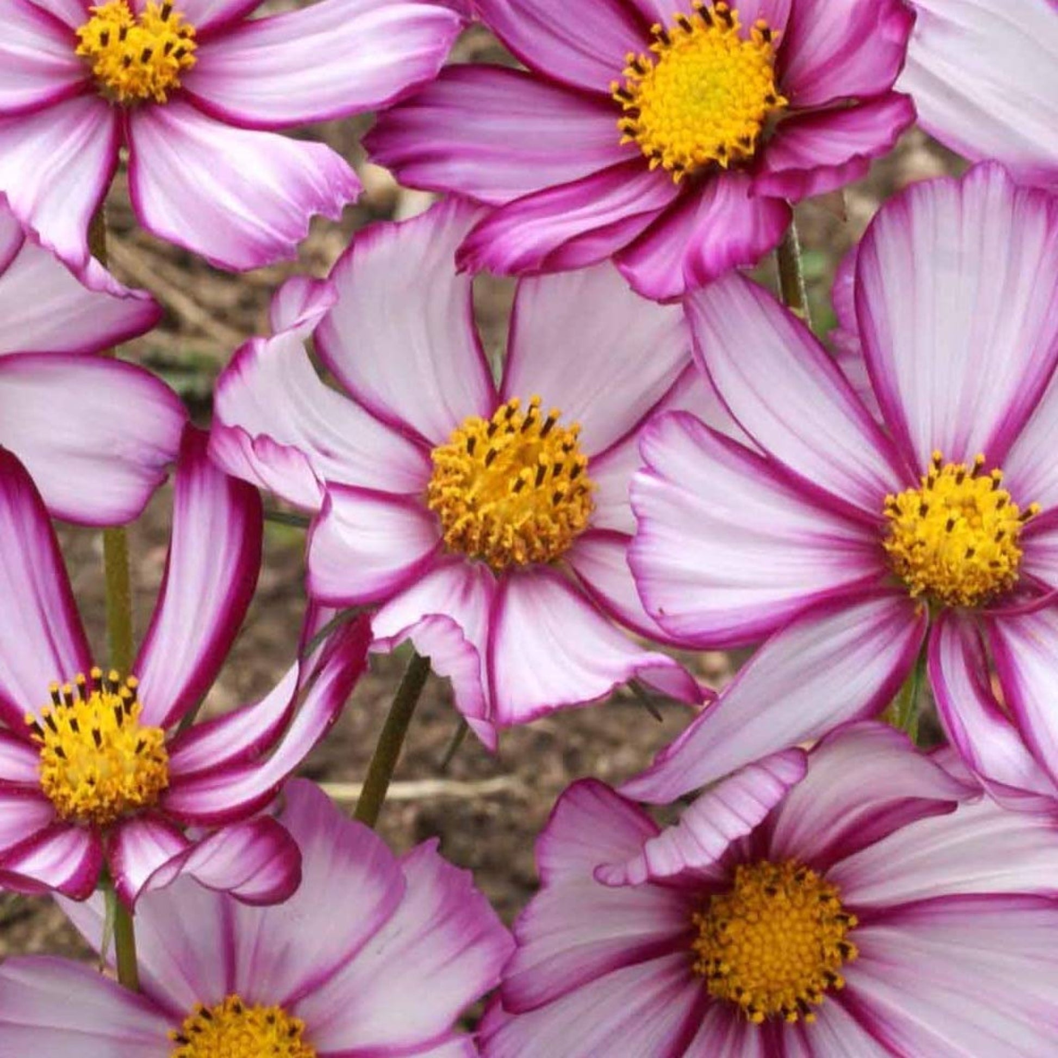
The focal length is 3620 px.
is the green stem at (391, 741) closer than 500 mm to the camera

yes

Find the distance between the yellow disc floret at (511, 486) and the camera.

Looks like 405 mm.

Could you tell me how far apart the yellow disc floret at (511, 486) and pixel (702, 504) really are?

Looks like 36 mm.

